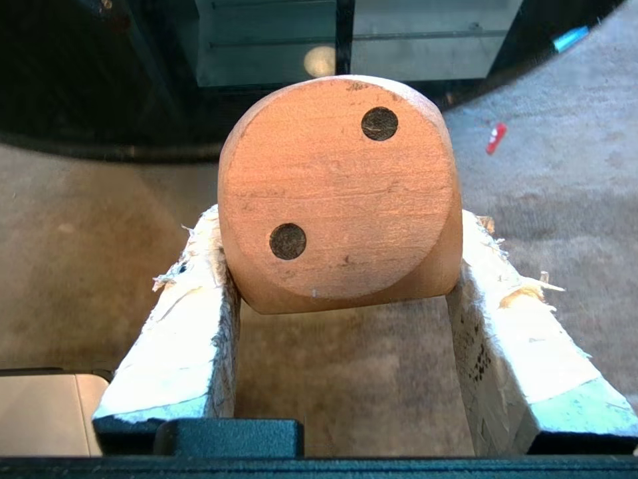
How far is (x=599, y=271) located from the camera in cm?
68.7

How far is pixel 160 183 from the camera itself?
0.752 metres

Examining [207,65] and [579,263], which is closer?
[207,65]

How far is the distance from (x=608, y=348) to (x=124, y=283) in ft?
2.497

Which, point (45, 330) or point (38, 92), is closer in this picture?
point (38, 92)

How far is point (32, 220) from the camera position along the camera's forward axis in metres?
0.733

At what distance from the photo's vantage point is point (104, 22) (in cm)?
32.3

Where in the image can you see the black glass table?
[44,100]

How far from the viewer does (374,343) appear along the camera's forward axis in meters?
0.653

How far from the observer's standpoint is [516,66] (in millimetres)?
306

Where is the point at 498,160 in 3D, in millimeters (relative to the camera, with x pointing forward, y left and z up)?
(756, -312, 138)

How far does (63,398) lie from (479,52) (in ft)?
1.533

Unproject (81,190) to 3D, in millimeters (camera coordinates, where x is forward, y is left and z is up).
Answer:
(751, 430, 88)

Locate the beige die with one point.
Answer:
[337,192]

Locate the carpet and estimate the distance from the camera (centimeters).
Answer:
[576,199], 72.9 centimeters

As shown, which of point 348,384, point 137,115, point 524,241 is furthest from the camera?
point 524,241

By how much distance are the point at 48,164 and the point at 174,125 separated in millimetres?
635

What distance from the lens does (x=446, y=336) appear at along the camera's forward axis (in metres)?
0.658

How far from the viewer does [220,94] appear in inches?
11.77

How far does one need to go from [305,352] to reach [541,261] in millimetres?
406
